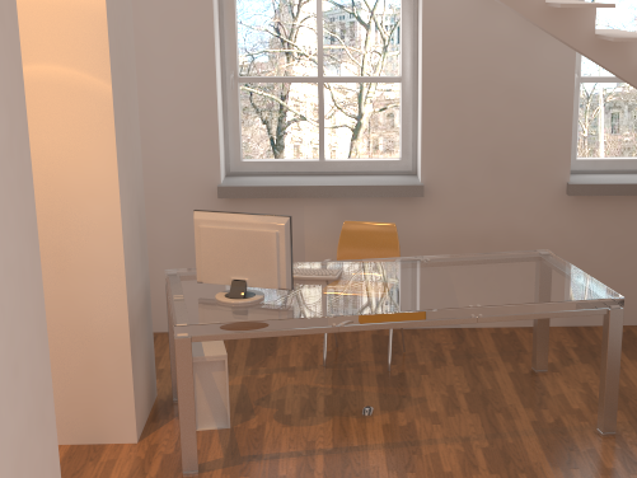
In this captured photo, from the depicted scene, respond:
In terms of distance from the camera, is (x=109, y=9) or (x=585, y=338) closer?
(x=109, y=9)

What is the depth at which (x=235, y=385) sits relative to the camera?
6.61 m

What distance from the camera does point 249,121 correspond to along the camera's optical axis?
31.1 feet

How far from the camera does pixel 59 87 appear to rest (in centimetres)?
542

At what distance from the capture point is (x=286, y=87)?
30.9 ft

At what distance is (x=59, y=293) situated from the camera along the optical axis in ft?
18.5

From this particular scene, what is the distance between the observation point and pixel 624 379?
658cm

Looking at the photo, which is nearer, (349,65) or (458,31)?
(458,31)

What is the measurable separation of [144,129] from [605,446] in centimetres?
358

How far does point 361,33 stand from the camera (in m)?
9.31

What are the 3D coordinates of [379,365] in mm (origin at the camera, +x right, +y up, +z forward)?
(376, -781, 6919)

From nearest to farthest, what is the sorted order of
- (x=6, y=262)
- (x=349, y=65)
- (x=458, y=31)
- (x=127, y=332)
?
(x=6, y=262) → (x=127, y=332) → (x=458, y=31) → (x=349, y=65)

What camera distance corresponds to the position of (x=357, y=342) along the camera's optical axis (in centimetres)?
737

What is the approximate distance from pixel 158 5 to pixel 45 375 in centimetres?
373

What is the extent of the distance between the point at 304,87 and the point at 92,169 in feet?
13.5

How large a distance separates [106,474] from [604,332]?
2577 millimetres

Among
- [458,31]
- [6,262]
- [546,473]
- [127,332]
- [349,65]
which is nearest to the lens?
[6,262]

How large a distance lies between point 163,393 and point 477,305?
204 centimetres

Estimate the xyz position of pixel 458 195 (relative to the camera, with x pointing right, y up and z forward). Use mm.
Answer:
(926, 289, 7453)

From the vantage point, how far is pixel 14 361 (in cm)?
365

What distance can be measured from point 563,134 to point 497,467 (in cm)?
276

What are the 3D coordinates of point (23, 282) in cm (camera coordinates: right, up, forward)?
(-96, -15, 379)

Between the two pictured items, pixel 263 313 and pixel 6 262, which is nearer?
pixel 6 262
